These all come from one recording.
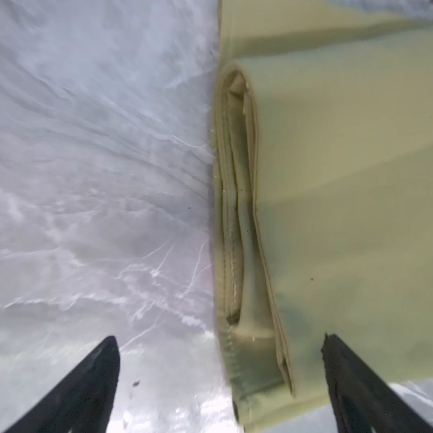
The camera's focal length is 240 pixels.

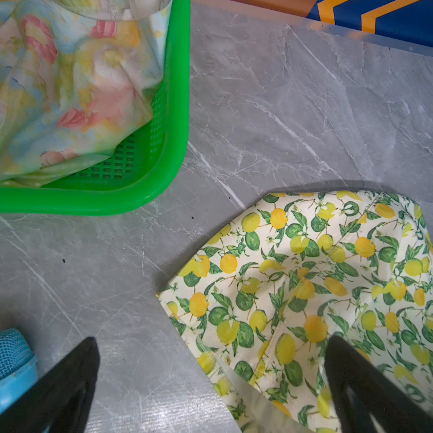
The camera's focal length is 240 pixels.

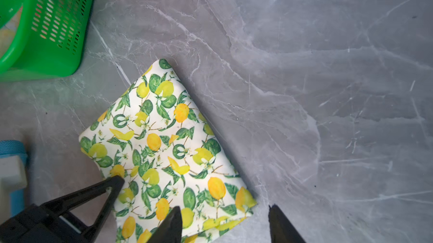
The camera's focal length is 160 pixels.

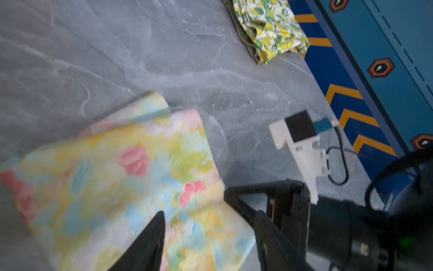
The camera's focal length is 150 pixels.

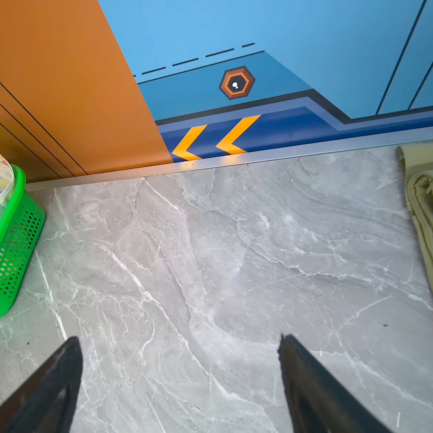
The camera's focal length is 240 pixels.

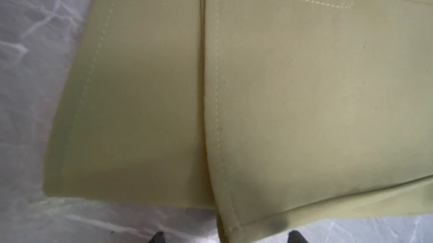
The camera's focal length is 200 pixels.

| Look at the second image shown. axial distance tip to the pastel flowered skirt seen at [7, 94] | 5.7 in |
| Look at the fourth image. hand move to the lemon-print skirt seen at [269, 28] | right by 4.6 in / up by 5.0 in / forward by 11.8 in |
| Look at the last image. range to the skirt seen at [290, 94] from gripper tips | 3.0 in |
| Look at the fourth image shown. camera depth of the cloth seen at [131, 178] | 6.7 in |
